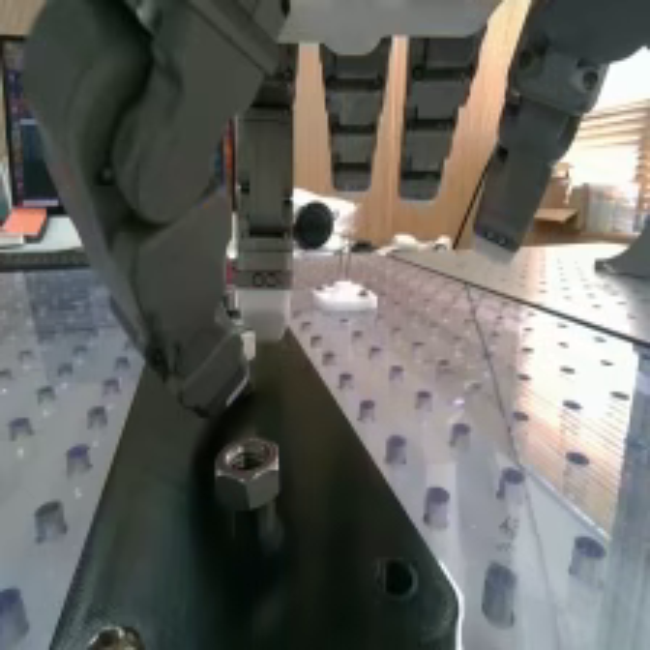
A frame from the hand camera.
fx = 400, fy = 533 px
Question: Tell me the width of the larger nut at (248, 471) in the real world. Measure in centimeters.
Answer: Roughly 1.2 centimeters

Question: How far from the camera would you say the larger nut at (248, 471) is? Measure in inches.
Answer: Roughly 3.1 inches

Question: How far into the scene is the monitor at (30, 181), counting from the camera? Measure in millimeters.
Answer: Roughly 968 millimeters

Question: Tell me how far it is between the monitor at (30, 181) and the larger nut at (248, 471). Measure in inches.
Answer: Roughly 46.4 inches

